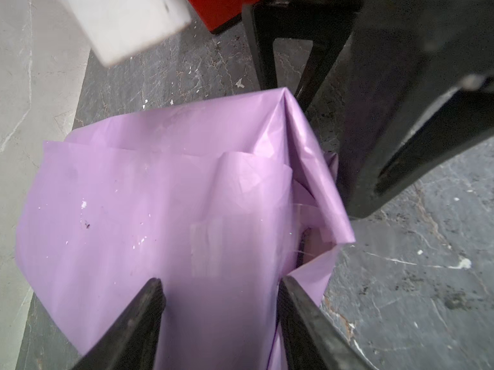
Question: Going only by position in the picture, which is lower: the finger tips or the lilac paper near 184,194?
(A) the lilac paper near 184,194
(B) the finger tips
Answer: B

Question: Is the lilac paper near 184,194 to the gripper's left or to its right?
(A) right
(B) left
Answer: B

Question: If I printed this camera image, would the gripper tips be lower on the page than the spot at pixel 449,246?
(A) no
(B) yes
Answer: B

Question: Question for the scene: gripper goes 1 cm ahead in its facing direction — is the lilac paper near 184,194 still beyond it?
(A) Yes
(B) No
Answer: A

